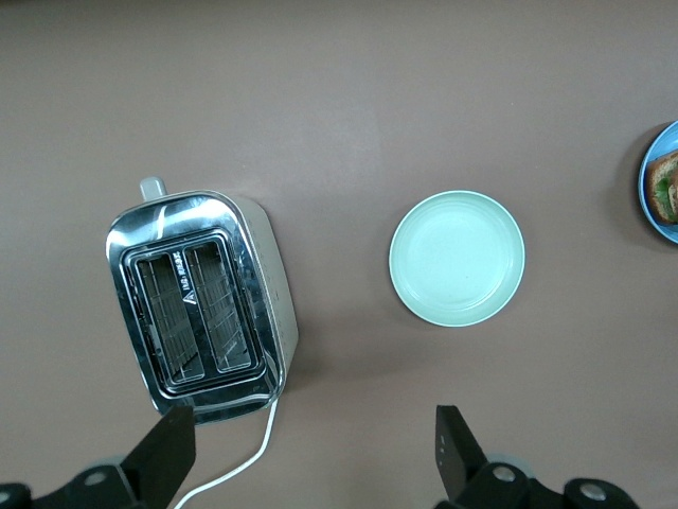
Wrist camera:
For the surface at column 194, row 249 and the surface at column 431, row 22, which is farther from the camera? The surface at column 431, row 22
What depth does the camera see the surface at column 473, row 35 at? ~58.2 cm
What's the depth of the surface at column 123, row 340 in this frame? ~62.0 cm
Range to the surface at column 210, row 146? ~59.2 cm
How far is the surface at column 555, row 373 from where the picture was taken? ~63.8 cm
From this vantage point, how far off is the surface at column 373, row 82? ~58.6 cm
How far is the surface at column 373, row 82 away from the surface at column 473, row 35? ~15.7 cm
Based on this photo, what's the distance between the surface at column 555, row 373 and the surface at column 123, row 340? ~66.9 cm
